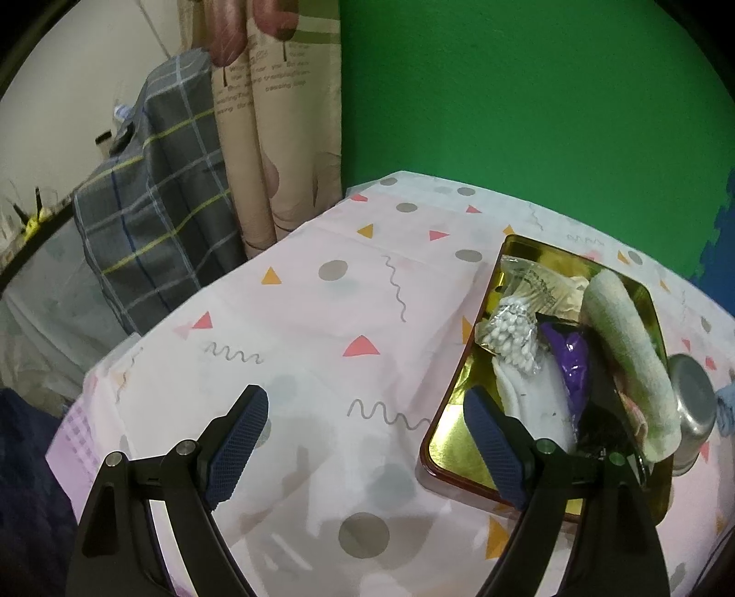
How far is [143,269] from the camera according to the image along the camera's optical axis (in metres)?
0.488

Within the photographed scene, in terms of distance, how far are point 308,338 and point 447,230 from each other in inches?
8.88

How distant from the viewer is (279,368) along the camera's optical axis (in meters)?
0.220

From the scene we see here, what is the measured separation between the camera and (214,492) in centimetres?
6.1

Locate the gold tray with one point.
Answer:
[460,441]

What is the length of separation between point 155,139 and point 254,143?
0.307 meters

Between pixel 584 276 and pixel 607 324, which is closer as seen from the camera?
pixel 607 324

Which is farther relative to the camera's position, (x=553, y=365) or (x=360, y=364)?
(x=360, y=364)

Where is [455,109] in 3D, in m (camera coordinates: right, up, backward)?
(0.157, 0.354, -0.383)

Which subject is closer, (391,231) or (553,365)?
(553,365)

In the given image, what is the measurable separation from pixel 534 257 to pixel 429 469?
231mm

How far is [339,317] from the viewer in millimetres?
254

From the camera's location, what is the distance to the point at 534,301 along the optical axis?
6.84 inches

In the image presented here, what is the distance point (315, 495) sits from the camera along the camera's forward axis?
150 mm

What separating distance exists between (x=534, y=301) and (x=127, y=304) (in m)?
0.752

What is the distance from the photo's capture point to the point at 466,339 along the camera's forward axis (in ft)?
0.739

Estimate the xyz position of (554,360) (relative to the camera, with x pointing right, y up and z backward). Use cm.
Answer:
(12.8, -3.3, -16.0)

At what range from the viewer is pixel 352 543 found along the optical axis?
127mm
